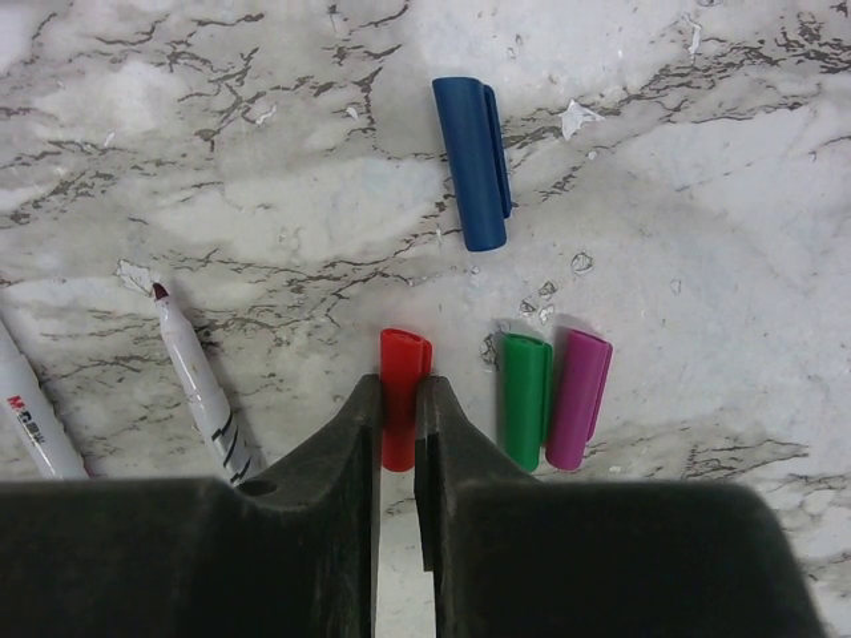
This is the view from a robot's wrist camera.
To crop the blue cap at pixel (472, 160) out of the photo while keeping the green cap at pixel (525, 399), which edge should you trim from: bottom or top?
Answer: top
If the image is covered over from the bottom upward, is the blue cap at pixel (472, 160) hidden before the green cap at pixel (525, 399)?
Answer: no
